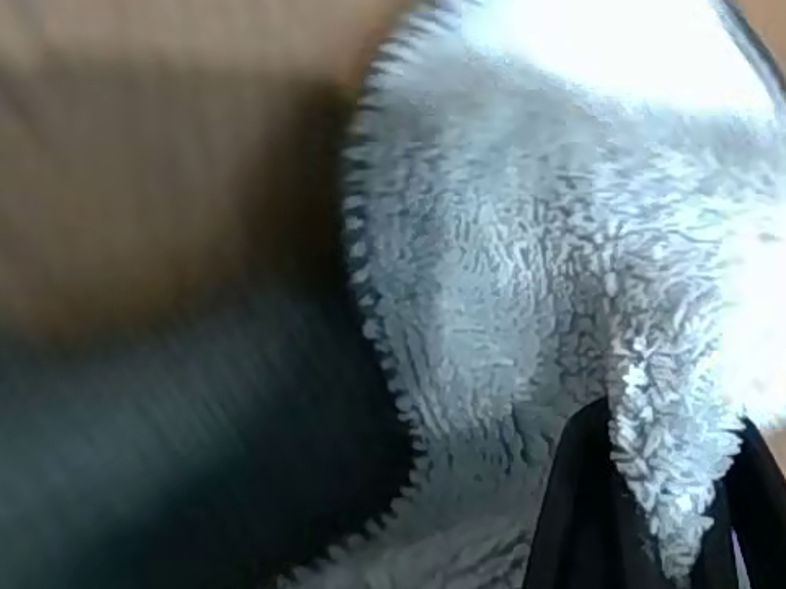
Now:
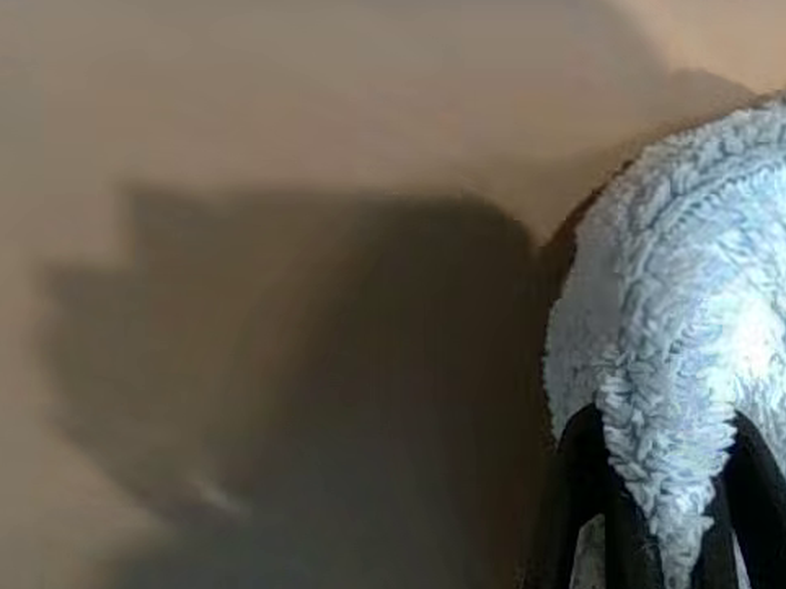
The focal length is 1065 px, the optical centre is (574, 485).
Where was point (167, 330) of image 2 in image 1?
out of view
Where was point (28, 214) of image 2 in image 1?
out of view
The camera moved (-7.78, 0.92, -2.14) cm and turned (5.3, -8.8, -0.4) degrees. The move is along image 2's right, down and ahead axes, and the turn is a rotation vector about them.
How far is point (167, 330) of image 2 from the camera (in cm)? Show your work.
Same point in image 1: out of view, so can't triangulate
Depth by eye ≈ 14.3 cm
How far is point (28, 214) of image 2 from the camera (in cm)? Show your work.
Same point in image 1: out of view, so can't triangulate
Depth by eye ≈ 13.1 cm
